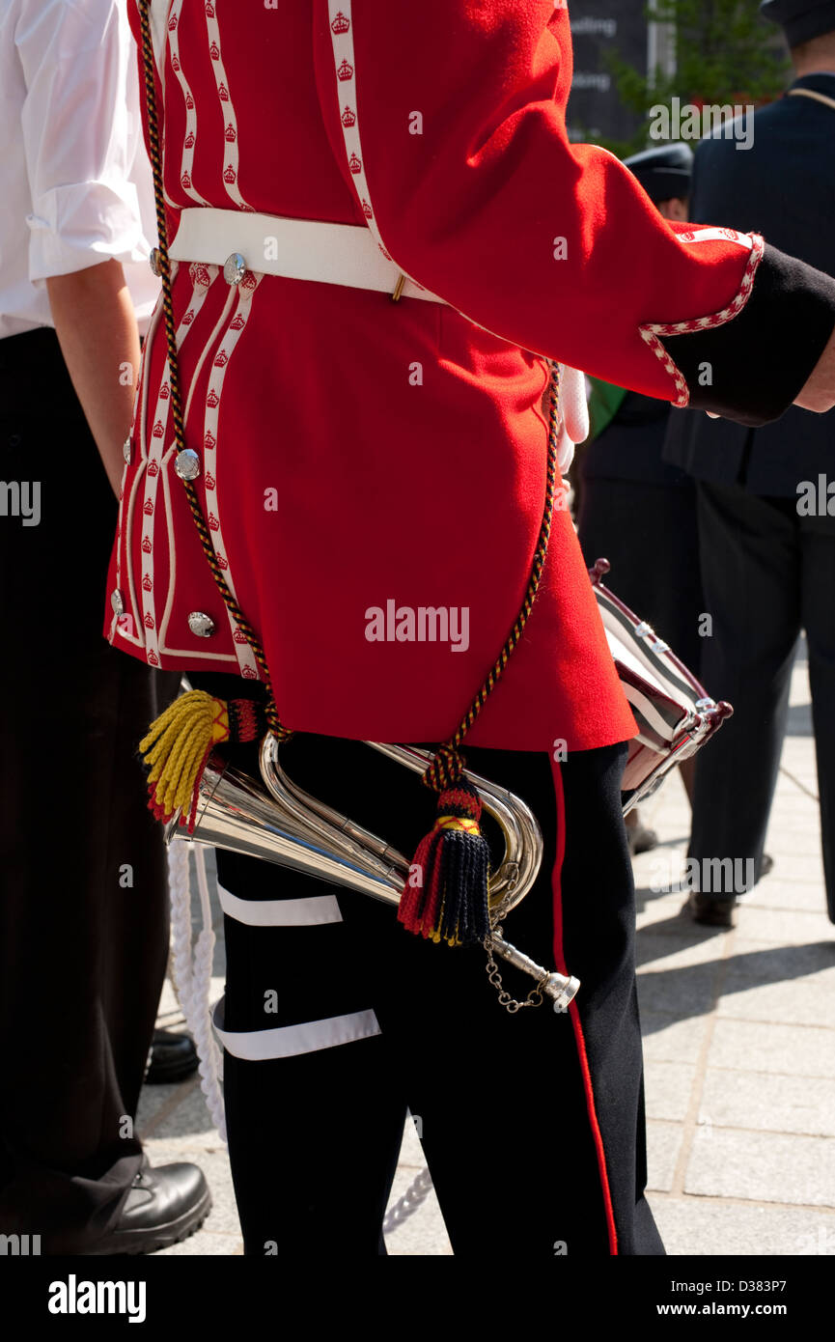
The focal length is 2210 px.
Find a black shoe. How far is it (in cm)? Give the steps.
Position in the image: (158, 1211)
Endpoints: (85, 1255), (203, 1177)
Size in pixels = √((203 - 85)² + (1255 - 1177)²) = 141 px
True size ≈ 17.1 cm
Depth = focal length · true size / size in pixels = 2210 · 17.1 / 141 = 268.0 cm
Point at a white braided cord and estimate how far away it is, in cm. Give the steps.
Position in the image: (195, 970)
Endpoints: (179, 839), (222, 1139)
Size in pixels = √((222 - 179)² + (1139 - 839)²) = 303 px
True size ≈ 29.7 cm
Depth = focal length · true size / size in pixels = 2210 · 29.7 / 303 = 216.6 cm
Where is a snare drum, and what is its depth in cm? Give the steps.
Position in the image: (654, 697)
Endpoints: (605, 560), (673, 767)
Size in pixels = √((673 - 605)² + (767 - 560)²) = 218 px
True size ≈ 19.3 cm
Depth = focal length · true size / size in pixels = 2210 · 19.3 / 218 = 195.7 cm
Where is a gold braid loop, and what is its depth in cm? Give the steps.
Position in the image: (450, 747)
Endpoints: (450, 784), (559, 365)
Size in pixels = √((559 - 450)² + (784 - 365)²) = 433 px
True size ≈ 34.9 cm
Depth = focal length · true size / size in pixels = 2210 · 34.9 / 433 = 178.1 cm
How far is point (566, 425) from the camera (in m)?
1.904
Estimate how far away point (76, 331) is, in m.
2.331
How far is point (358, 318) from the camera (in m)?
1.767
